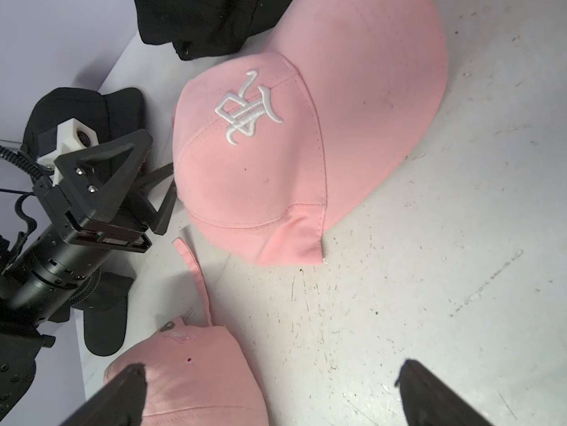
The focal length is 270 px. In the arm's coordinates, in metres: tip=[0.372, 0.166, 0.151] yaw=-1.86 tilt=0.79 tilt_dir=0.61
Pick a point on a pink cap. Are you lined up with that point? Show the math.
Pink cap: at (302, 120)
Where the gripper would land, going straight down: (385, 296)
Offset right in the picture ≈ -0.032 m
Offset up in the picture ≈ 0.111 m
Picture right, in the arm's axes = (cos(yaw), sin(yaw)) = (cos(-1.86), sin(-1.86)) = (-0.285, -0.958)
Picture up, in the arm's axes = (-sin(yaw), cos(yaw)) = (0.958, -0.285)
Move = offset right × picture right + offset up × picture up = -0.032 × (-0.285, -0.958) + 0.111 × (0.958, -0.285) = (0.115, -0.001) m
Target = tip + move = (0.372, 0.166) + (0.115, -0.001) = (0.487, 0.165) m
Distance to move = √(0.115² + (-0.001)²) = 0.115 m
Lined up (within 0.02 m)? 0.115 ≥ 0.02, so no
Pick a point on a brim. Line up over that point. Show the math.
Brim: at (360, 40)
Where the gripper would land, going straight down: (385, 296)
Offset right in the picture ≈ 0.001 m
Offset up in the picture ≈ 0.151 m
Picture right, in the arm's axes = (cos(yaw), sin(yaw)) = (cos(-1.86), sin(-1.86)) = (-0.285, -0.958)
Picture up, in the arm's axes = (-sin(yaw), cos(yaw)) = (0.958, -0.285)
Move = offset right × picture right + offset up × picture up = 0.001 × (-0.285, -0.958) + 0.151 × (0.958, -0.285) = (0.144, -0.044) m
Target = tip + move = (0.372, 0.166) + (0.144, -0.044) = (0.516, 0.122) m
Distance to move = √(0.144² + (-0.044)²) = 0.151 m
Lined up before moving (within 0.02 m)? 0.151 ≥ 0.02, so no
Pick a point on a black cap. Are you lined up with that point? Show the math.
Black cap: at (206, 20)
Where the gripper would land, going straight down: (385, 296)
Offset right in the picture ≈ -0.140 m
Offset up in the picture ≈ 0.221 m
Picture right, in the arm's axes = (cos(yaw), sin(yaw)) = (cos(-1.86), sin(-1.86)) = (-0.285, -0.958)
Picture up, in the arm's axes = (-sin(yaw), cos(yaw)) = (0.958, -0.285)
Move = offset right × picture right + offset up × picture up = -0.140 × (-0.285, -0.958) + 0.221 × (0.958, -0.285) = (0.252, 0.071) m
Target = tip + move = (0.372, 0.166) + (0.252, 0.071) = (0.624, 0.237) m
Distance to move = √(0.252² + 0.071²) = 0.262 m
Lined up (within 0.02 m)? 0.262 ≥ 0.02, so no
